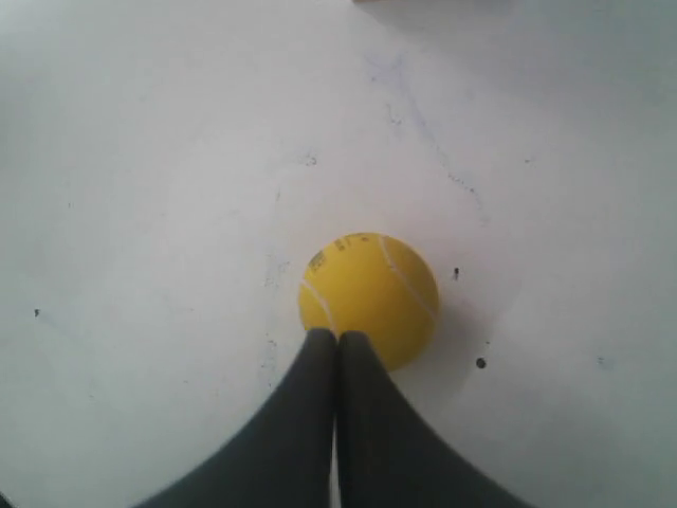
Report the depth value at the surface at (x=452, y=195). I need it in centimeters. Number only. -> 26.0
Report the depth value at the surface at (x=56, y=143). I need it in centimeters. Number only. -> 30.0
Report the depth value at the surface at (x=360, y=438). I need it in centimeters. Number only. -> 7.6
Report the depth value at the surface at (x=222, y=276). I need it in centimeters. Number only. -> 26.6
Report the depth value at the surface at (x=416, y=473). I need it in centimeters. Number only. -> 6.6
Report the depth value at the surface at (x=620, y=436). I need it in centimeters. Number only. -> 22.3
